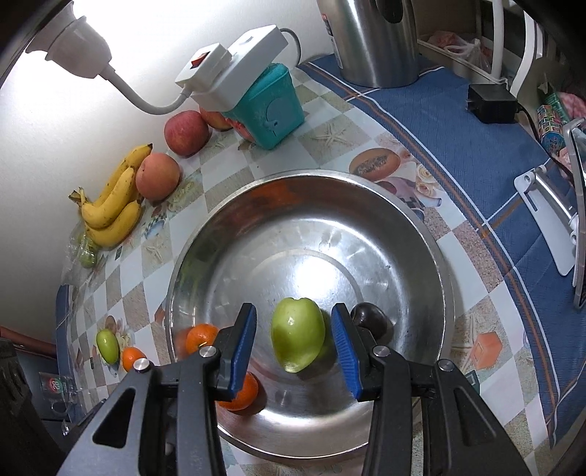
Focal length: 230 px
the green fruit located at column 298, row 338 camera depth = 13.5 cm
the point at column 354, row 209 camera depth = 17.3 cm
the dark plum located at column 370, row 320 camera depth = 13.7 cm
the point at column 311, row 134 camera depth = 23.8 cm
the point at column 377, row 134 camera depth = 20.4 cm
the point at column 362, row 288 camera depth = 16.7 cm
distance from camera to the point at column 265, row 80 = 17.4 cm
